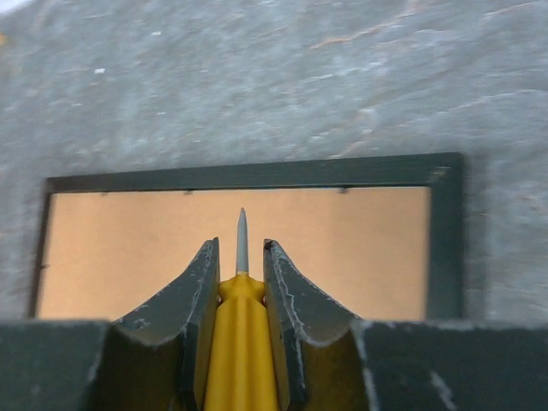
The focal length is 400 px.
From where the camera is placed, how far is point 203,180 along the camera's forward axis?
1.124 ft

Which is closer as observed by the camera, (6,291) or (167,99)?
(167,99)

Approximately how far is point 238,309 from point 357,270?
17.6 cm

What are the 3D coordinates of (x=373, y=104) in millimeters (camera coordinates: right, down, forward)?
(72, -73, 297)

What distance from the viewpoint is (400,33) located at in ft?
0.964

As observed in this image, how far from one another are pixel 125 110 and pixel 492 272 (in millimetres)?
381

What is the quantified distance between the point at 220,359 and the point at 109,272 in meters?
0.334

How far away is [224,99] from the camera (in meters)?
0.368

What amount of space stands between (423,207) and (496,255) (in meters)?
0.049

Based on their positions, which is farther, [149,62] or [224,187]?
[149,62]

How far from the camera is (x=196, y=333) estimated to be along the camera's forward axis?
69 mm

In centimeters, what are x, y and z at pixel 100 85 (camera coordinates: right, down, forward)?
(-21.0, -14.5, 47.2)

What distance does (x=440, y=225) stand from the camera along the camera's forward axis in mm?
247

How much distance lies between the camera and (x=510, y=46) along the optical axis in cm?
25.8

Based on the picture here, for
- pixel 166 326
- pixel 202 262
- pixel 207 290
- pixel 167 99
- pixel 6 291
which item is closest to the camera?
pixel 166 326

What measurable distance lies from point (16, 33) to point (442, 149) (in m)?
0.663

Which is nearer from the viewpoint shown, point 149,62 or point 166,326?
point 166,326

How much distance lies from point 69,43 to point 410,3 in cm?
44.4

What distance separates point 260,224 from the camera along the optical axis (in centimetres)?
30.9

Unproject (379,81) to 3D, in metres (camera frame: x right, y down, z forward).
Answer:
(0.076, -0.090, 0.297)

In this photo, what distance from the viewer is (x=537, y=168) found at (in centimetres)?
24.2

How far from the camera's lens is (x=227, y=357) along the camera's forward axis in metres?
0.090

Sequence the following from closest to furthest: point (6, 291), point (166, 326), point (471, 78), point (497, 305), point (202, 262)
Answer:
point (166, 326) → point (202, 262) → point (497, 305) → point (471, 78) → point (6, 291)
